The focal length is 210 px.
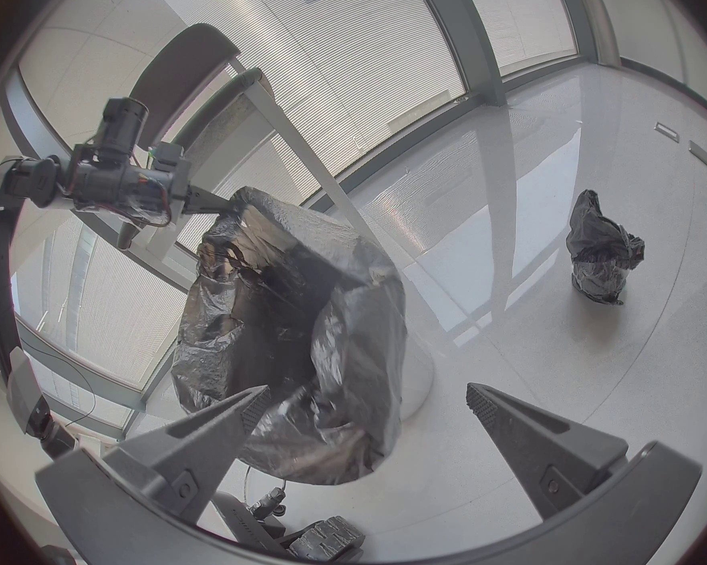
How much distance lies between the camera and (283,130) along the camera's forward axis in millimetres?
256

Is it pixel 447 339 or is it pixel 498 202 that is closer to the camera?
pixel 447 339

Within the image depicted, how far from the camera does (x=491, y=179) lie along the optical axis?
436mm

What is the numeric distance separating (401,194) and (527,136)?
18.37 inches

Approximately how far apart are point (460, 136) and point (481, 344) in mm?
743

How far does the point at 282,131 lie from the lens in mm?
258

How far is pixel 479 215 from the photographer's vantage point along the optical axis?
407 mm

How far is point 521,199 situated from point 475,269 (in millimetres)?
219

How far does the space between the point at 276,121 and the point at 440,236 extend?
0.388m

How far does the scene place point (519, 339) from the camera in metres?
0.252

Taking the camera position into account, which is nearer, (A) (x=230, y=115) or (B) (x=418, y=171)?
(A) (x=230, y=115)

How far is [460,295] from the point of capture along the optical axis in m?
0.346

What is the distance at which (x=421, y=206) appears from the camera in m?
0.526

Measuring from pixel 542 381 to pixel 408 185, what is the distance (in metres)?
0.612

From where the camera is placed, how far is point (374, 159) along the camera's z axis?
2.374ft

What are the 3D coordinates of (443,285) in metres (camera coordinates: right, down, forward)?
(0.173, 0.005, 0.377)

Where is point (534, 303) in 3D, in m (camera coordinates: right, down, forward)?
(0.290, 0.033, 0.261)

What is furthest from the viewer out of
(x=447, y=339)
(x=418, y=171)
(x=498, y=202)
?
(x=418, y=171)

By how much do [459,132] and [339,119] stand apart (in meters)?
0.462

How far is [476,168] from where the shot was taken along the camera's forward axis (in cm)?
48.5

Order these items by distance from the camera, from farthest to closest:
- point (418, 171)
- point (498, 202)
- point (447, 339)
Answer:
point (418, 171) > point (498, 202) > point (447, 339)

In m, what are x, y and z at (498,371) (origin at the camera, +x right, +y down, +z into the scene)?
(0.214, 0.133, 0.249)

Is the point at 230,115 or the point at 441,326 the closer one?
the point at 230,115
